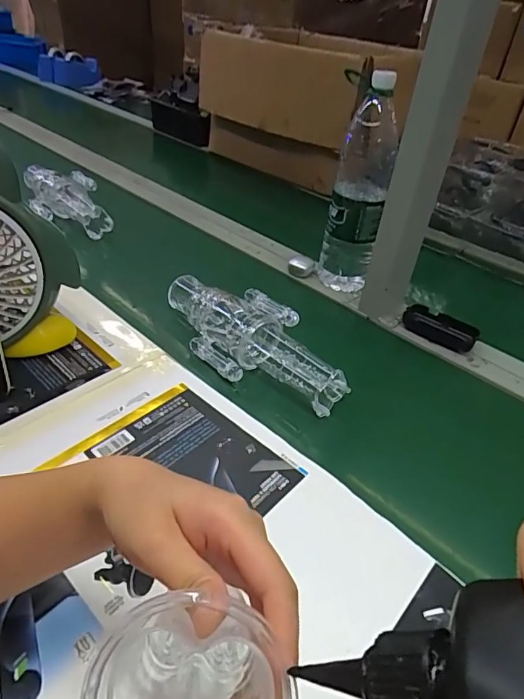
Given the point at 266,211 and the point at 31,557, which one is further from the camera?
the point at 266,211

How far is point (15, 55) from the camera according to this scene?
2.026 meters

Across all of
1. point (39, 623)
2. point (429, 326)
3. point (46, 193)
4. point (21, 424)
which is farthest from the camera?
point (46, 193)

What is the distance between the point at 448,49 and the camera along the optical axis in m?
0.496

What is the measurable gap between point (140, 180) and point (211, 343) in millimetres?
733

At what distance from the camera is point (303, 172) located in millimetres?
1132

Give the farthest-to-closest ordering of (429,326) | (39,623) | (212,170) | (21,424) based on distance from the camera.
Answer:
(212,170) > (429,326) > (21,424) > (39,623)

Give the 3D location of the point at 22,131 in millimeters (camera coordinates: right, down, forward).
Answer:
(-762, -694, 1455)

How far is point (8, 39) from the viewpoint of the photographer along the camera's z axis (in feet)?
6.688

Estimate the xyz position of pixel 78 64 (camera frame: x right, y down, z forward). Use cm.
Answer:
(-79.1, -122.4, 196.3)

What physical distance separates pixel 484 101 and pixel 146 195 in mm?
1118

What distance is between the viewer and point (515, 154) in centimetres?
101.3

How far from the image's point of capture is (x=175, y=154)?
151.3 cm

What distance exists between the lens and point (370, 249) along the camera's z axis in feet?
2.392

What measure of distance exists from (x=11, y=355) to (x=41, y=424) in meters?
0.121

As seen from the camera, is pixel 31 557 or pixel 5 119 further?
pixel 5 119

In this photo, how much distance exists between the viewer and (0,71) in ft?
7.374

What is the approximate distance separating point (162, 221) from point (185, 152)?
604 millimetres

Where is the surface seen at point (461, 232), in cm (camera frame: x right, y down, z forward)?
(40.8, -24.0, 94.5)

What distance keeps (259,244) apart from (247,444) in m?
0.506

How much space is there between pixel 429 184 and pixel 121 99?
1.566 meters

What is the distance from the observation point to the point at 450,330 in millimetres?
692

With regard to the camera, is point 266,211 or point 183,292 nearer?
point 183,292
